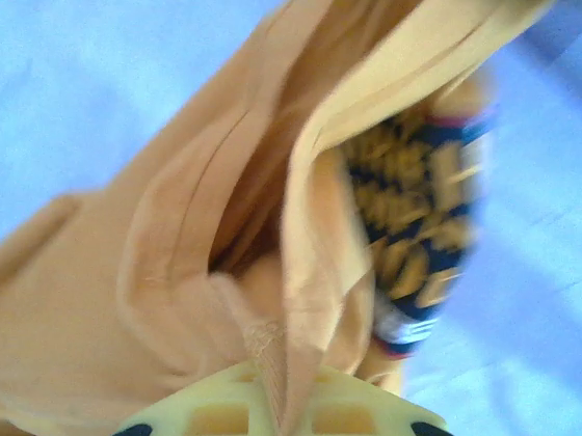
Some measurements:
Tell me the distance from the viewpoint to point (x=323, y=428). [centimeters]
Roughly 6.8 cm.
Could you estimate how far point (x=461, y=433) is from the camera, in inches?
Roughly 12.6 in.
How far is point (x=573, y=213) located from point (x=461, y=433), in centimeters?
Roughly 28.2 cm.
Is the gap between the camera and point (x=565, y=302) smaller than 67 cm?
Yes.
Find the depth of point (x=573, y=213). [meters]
Roughly 0.455 m.
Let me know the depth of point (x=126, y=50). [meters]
Roughly 0.430 m.
